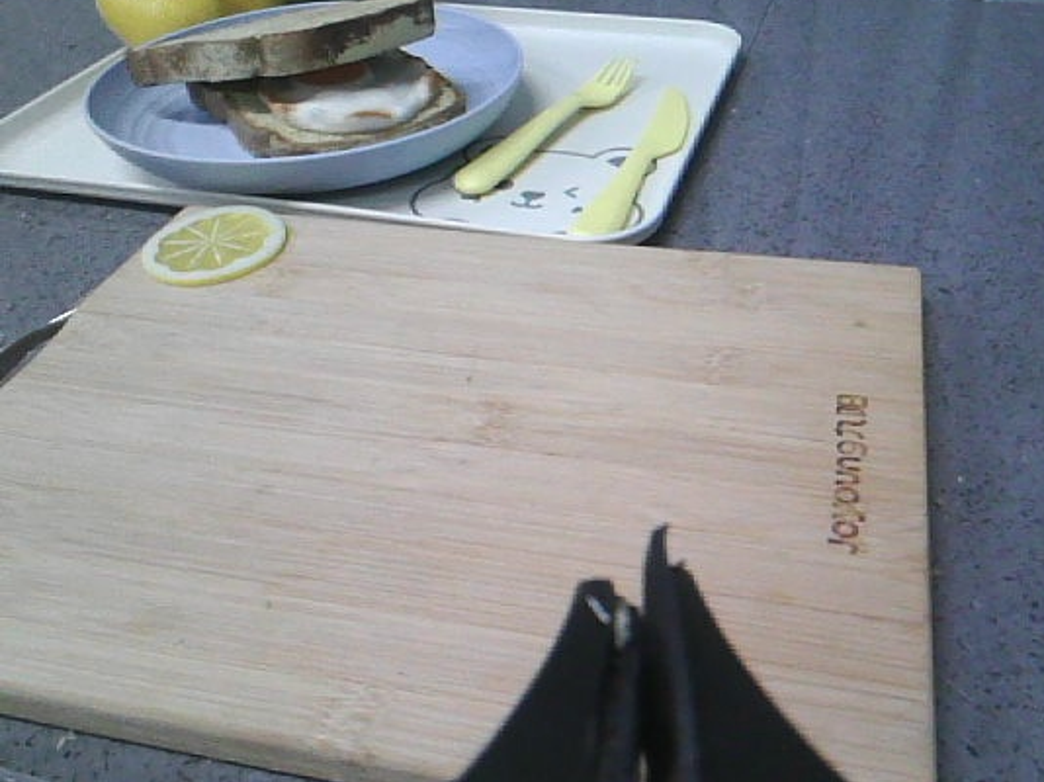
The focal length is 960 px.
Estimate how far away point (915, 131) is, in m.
0.518
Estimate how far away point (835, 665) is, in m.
0.250
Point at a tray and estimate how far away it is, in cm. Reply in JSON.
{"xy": [49, 145], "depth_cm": 52.6}
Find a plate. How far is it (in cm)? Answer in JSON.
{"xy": [153, 126], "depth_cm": 50.9}
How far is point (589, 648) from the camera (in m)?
0.093
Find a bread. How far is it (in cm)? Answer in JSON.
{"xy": [341, 32], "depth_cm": 45.0}
